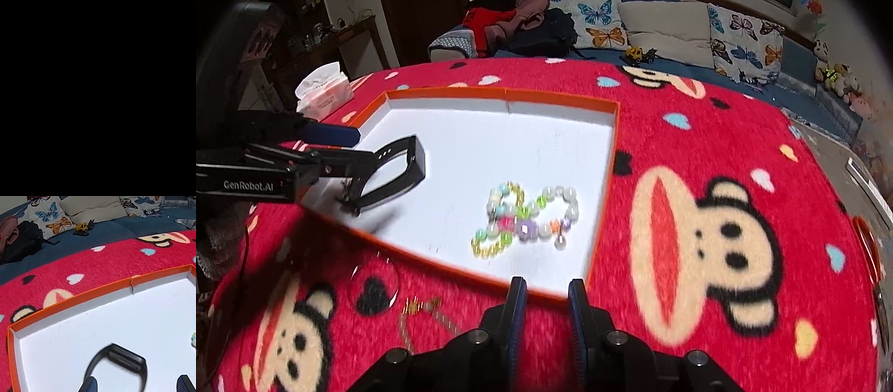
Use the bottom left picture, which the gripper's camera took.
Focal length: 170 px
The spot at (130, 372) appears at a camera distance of 167 millimetres.
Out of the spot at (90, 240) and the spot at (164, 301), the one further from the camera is the spot at (90, 240).
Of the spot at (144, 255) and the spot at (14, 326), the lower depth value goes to the spot at (14, 326).
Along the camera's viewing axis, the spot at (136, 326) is 209 millimetres out.
